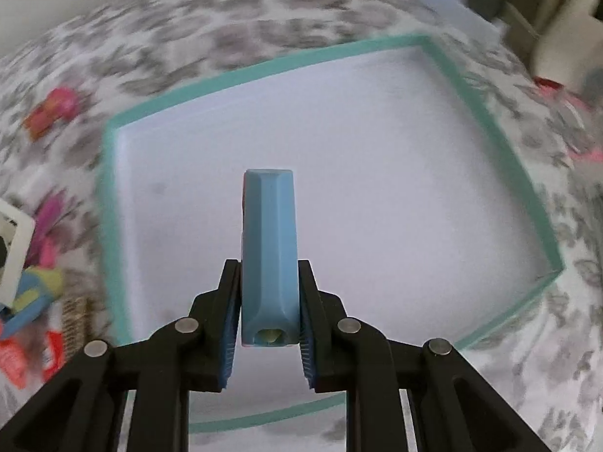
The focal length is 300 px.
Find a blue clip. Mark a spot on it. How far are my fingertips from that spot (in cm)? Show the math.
Where the fingertips would meet: at (265, 272), depth ≈ 12.9 cm
Blue clip: at (270, 254), depth ≈ 9.7 cm
Forward = object depth − fingertip depth = 9.7 − 12.9 = -3.2 cm
Right of the fingertips ≈ 0.1 cm
Down from the fingertips ≈ -1.5 cm
Distance = √(forward² + right² + down²) = √((-3.2)² + 0.1² + (-1.5)²) = 3.5 cm
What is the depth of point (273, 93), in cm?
24.1
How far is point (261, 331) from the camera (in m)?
0.090
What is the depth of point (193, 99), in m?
0.231
